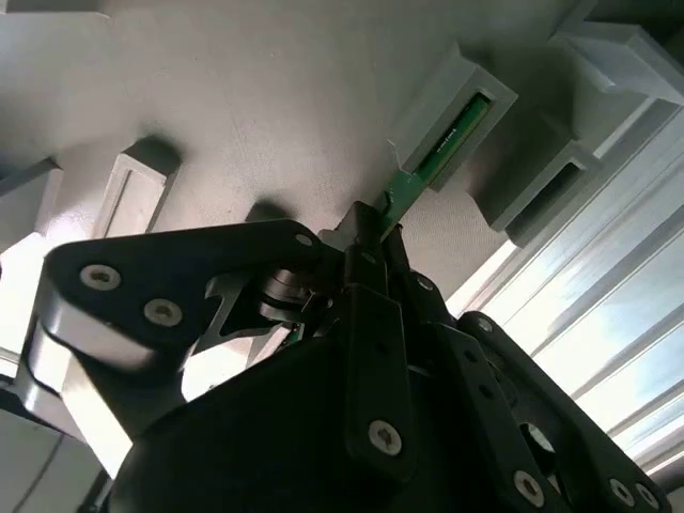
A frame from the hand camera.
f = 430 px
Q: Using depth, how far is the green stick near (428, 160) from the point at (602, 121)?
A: about 2.6 inches
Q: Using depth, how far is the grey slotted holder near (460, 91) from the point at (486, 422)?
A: about 3.3 inches
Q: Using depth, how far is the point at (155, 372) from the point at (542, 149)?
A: about 4.8 inches
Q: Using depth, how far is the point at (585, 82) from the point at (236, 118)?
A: about 4.5 inches
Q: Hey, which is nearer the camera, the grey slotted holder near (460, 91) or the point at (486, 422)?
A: the point at (486, 422)
